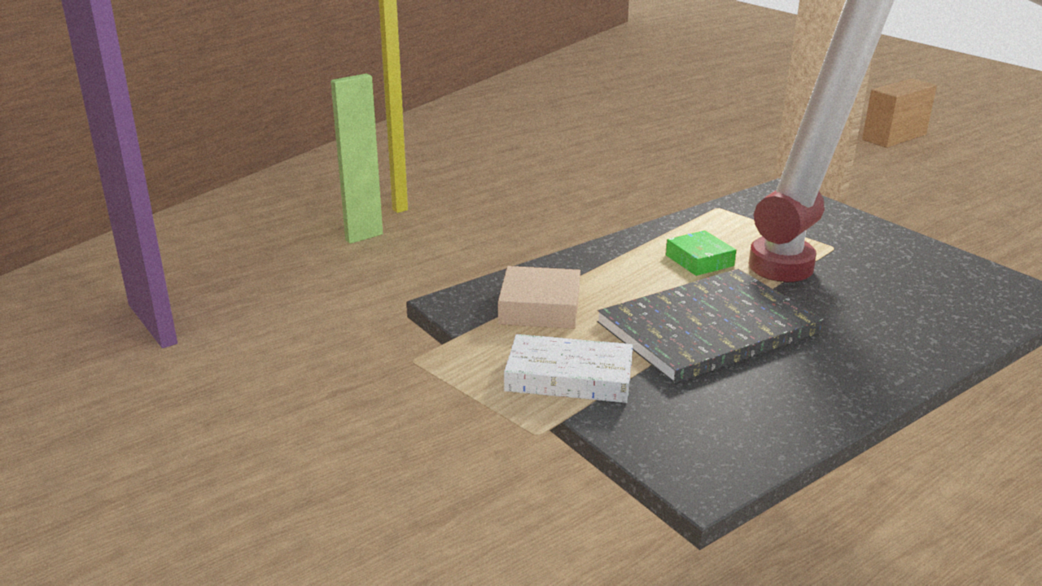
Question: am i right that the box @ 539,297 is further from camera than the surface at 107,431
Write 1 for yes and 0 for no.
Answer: 0

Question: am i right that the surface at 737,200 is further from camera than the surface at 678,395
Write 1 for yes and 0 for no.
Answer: 1

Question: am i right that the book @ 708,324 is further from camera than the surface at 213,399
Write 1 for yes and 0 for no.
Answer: 0

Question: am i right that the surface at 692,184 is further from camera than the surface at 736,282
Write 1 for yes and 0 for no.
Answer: 1

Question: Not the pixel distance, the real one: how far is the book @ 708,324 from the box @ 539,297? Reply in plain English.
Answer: Measured point to point, the book @ 708,324 and the box @ 539,297 are 22 centimetres apart.

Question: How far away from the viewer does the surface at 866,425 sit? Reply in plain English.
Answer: The distance between the lens and the surface at 866,425 is 106 centimetres.

